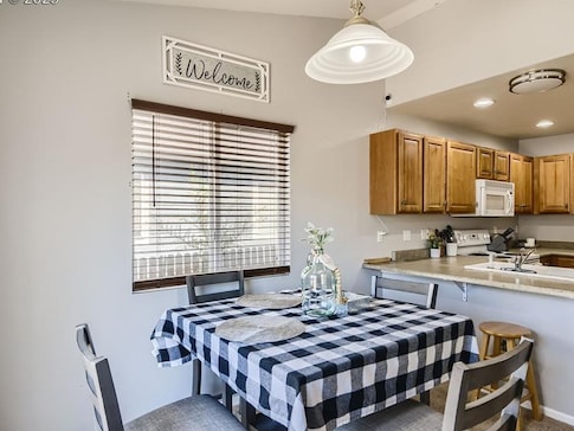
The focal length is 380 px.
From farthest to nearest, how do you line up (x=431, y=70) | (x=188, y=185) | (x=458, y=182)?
(x=458, y=182) → (x=431, y=70) → (x=188, y=185)

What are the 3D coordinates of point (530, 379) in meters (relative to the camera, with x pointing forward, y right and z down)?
(2.40, 1.57, 1.05)

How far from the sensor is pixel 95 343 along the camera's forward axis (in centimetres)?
217

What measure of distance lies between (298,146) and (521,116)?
96.2 inches

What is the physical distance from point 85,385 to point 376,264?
2.41m

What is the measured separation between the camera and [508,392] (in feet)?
3.87

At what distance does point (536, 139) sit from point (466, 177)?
6.24ft

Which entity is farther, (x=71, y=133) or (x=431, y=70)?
(x=431, y=70)

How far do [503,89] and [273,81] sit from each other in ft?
5.84

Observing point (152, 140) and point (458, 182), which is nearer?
point (152, 140)

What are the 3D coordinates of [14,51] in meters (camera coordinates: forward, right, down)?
(1.95, -1.40, -0.84)

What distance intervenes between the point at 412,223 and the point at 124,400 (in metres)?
2.98

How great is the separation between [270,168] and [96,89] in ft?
4.09

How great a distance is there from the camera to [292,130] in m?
2.96

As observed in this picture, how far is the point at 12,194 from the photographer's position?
1.95 m

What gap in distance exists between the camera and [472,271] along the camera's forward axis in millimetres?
2946

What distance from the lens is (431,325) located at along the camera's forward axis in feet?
5.51

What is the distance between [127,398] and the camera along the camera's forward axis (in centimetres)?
227

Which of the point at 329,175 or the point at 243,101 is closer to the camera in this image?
the point at 243,101

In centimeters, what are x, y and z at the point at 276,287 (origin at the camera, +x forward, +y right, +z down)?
(289, -8, 55)

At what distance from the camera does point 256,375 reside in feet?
4.30

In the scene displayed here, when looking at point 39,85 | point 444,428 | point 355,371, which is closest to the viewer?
point 444,428

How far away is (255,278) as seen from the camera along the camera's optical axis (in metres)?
2.78
